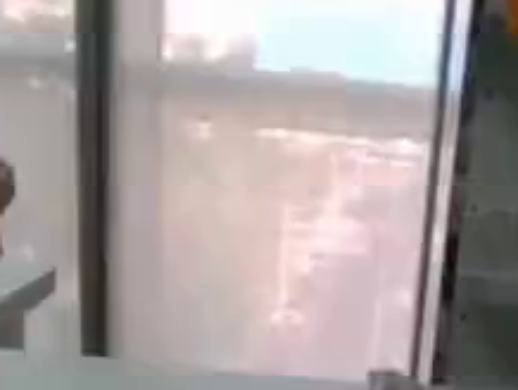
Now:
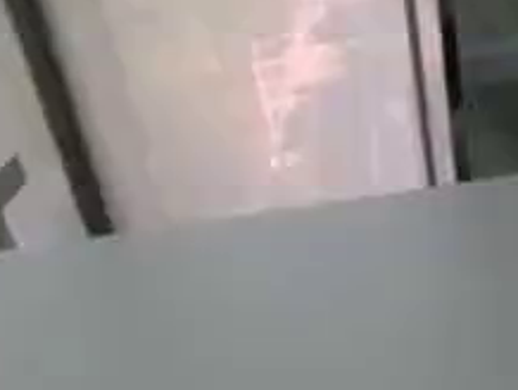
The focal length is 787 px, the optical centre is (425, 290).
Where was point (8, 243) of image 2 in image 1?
[20, 344]
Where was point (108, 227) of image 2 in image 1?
[100, 339]
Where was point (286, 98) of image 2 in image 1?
[303, 260]
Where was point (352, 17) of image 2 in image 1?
[378, 210]
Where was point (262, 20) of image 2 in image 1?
[298, 192]
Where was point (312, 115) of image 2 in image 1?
[319, 285]
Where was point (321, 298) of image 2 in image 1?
out of view
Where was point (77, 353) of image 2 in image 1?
out of view
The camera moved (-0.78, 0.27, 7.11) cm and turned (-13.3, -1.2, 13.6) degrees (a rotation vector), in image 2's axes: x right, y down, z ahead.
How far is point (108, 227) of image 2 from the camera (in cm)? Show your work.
Same point in image 1: (100, 339)
Lens distortion: small
Without the rotation = (100, 339) rotated by (13.3, 1.2, -13.6) degrees = (117, 230)
Parallax in x = 117 - 108 = 9 px, too small to triangulate
Estimated depth ~ 163.1 cm
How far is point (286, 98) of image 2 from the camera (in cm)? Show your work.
Same point in image 1: (303, 260)
Lens distortion: small
Without the rotation = (303, 260) rotated by (13.3, 1.2, -13.6) degrees = (290, 103)
Parallax in y = 103 - 98 = 5 px, too small to triangulate
Estimated depth ~ 151.4 cm
